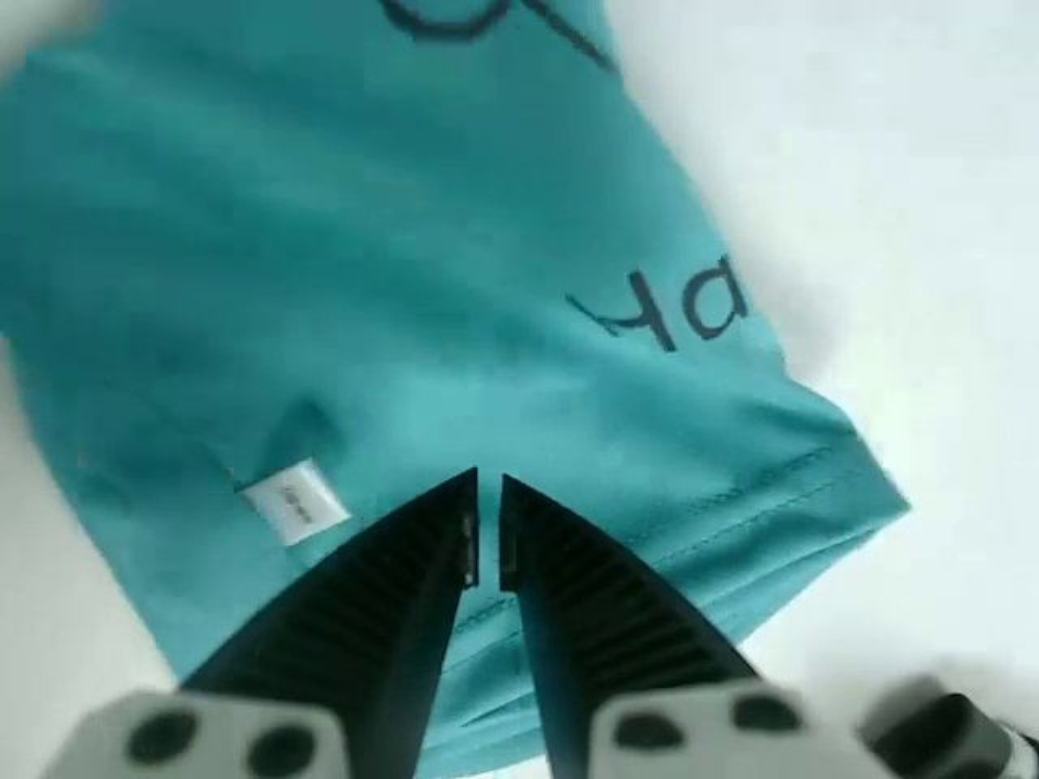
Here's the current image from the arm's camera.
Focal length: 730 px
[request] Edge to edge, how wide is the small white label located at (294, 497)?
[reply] Approx. 1.6 cm.
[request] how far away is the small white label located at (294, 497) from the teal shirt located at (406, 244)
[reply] Approx. 6.3 cm.
